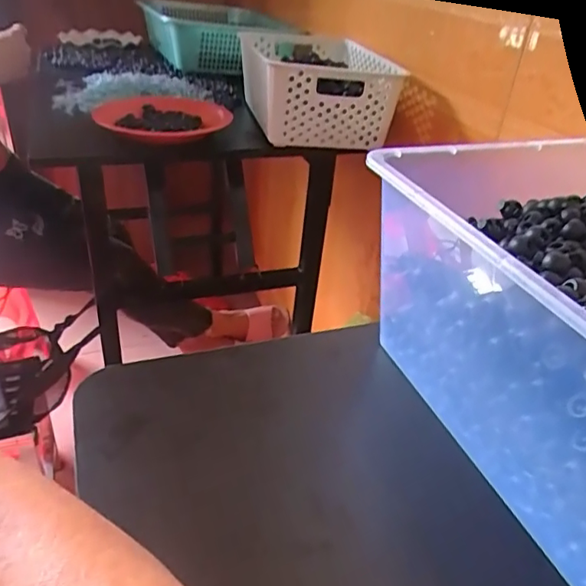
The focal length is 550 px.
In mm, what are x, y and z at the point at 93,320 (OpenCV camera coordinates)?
(-356, 49, 980)

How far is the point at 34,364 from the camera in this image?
103.1 cm

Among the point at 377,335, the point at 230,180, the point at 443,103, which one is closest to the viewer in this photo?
the point at 377,335

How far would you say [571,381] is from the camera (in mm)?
241

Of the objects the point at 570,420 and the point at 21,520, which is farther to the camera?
the point at 570,420

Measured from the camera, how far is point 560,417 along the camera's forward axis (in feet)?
0.825

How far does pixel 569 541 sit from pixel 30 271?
1.034m

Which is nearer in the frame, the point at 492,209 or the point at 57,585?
the point at 57,585

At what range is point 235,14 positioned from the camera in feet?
5.267

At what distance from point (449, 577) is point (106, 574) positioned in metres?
0.388

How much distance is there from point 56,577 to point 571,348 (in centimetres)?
22.4

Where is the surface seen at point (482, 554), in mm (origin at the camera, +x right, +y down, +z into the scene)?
(168, 233, 488)

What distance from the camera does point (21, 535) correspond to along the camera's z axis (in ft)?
0.687

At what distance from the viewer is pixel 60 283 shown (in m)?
1.099

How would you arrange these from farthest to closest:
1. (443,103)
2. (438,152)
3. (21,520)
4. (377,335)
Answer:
(443,103) > (377,335) > (438,152) > (21,520)

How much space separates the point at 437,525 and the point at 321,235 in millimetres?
568

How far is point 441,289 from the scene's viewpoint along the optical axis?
1.071 ft

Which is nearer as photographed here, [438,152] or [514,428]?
[514,428]

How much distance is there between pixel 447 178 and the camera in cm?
40.3

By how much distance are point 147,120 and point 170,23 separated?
1.537 feet

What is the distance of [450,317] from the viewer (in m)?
0.324

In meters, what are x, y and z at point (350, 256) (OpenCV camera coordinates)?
(0.137, -0.086, 1.307)
